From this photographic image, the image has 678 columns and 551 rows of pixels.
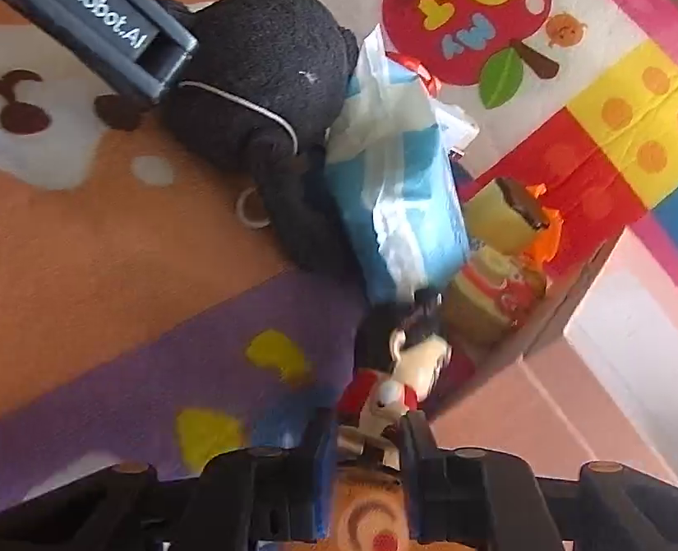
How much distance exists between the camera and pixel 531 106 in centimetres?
42.1

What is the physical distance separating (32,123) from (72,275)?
0.227 feet

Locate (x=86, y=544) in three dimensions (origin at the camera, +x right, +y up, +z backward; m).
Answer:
(-0.031, -0.032, -0.065)

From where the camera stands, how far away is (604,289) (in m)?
0.355

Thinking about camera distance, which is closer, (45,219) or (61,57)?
(45,219)

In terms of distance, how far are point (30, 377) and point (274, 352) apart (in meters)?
0.085

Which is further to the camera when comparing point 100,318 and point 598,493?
point 100,318

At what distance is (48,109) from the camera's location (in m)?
0.209

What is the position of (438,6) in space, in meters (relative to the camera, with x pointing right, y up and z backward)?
(0.074, 0.204, -0.431)

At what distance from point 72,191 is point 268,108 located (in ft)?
0.248

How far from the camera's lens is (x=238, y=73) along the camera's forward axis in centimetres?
21.1

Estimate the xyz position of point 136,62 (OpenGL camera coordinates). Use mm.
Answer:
(-49, 51, -137)

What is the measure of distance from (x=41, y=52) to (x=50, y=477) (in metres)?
0.180

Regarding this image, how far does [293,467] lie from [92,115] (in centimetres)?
18.2

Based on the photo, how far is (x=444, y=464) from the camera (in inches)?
3.96

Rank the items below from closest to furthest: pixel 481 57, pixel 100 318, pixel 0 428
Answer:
pixel 0 428 < pixel 100 318 < pixel 481 57

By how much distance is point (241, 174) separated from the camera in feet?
0.767

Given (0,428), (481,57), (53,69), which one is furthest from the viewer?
(481,57)

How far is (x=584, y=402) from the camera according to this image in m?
0.184

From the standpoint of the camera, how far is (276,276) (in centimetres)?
23.2

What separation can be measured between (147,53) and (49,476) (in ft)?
0.345

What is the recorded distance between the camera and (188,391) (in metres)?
0.174

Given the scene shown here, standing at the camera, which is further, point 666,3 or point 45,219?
point 666,3
